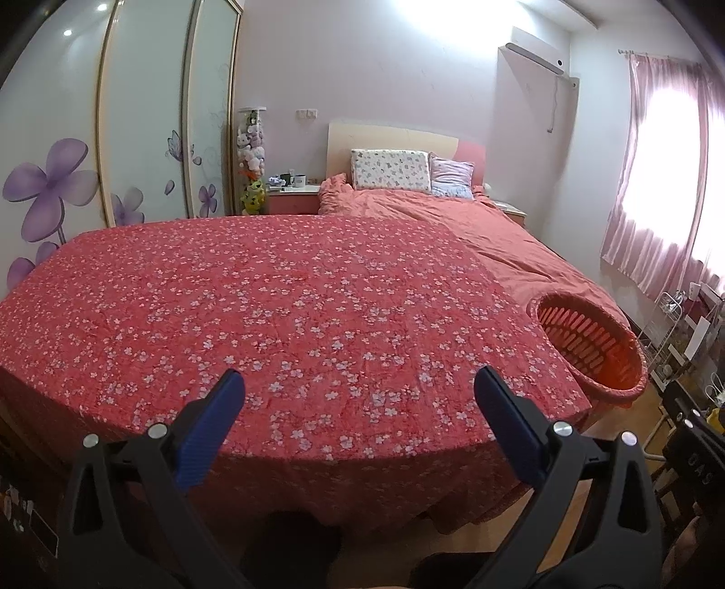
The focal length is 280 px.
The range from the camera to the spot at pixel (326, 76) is 1.75 meters.
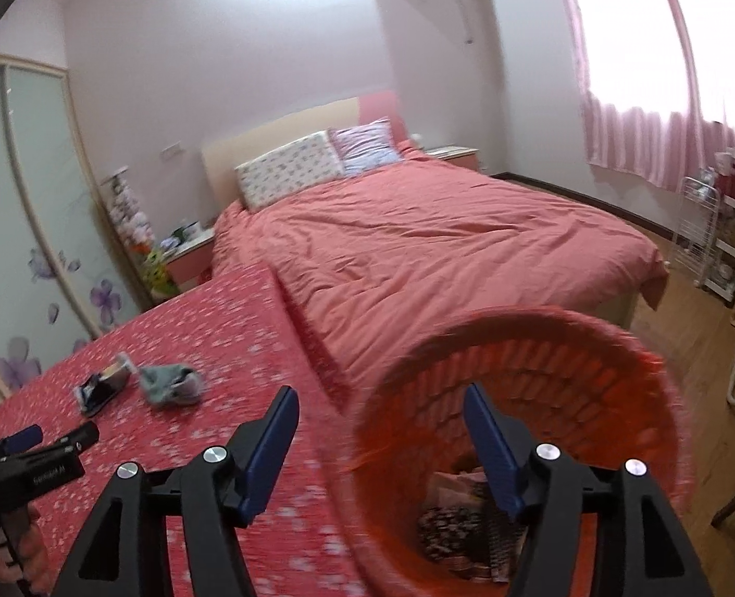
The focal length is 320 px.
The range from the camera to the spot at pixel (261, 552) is 0.14 meters.
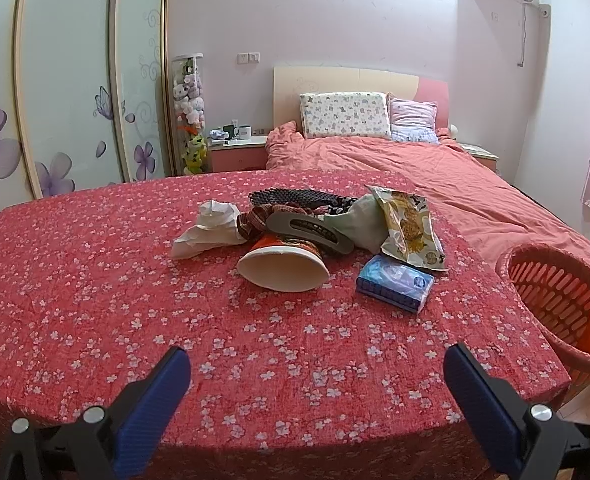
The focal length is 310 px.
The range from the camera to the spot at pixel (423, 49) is 2.00 meters.
